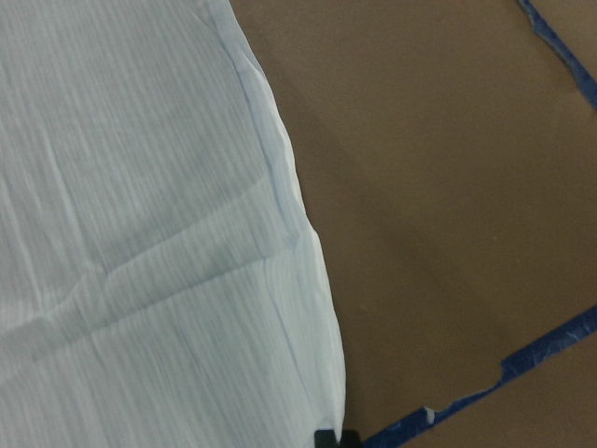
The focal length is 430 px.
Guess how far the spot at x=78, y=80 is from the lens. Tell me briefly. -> It's roughly 0.265 m from the lens.
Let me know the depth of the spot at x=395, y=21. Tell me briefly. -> It's about 0.250 m away.
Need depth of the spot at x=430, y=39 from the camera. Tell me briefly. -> Somewhere near 0.246 m.
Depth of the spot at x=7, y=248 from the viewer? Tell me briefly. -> It's about 0.249 m away.
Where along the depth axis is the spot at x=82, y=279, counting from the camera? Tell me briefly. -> Approximately 0.239 m.
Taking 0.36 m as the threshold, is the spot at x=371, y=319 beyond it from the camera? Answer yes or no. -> No
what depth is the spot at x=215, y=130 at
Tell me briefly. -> 0.248 m.
